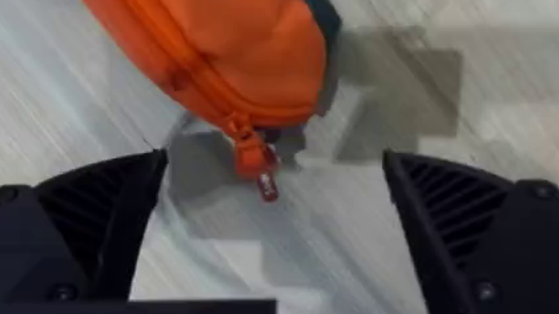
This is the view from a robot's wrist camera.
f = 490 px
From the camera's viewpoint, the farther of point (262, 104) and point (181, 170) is point (181, 170).
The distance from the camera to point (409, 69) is ten inches.
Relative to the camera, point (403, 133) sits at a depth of ten inches.
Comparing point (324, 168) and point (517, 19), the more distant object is point (324, 168).
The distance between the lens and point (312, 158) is ten inches.
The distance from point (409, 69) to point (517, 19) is two inches.
